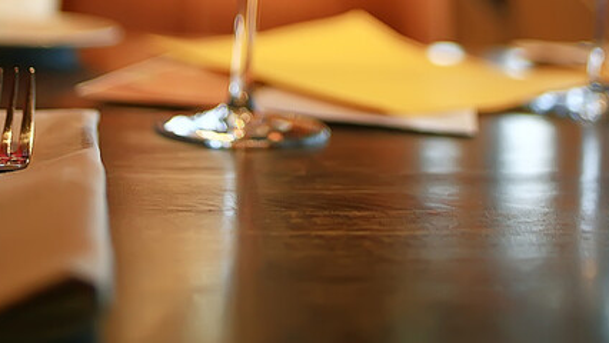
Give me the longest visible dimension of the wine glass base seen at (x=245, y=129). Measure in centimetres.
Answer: Approximately 7.5 cm
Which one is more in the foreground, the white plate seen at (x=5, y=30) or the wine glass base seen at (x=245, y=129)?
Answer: The wine glass base
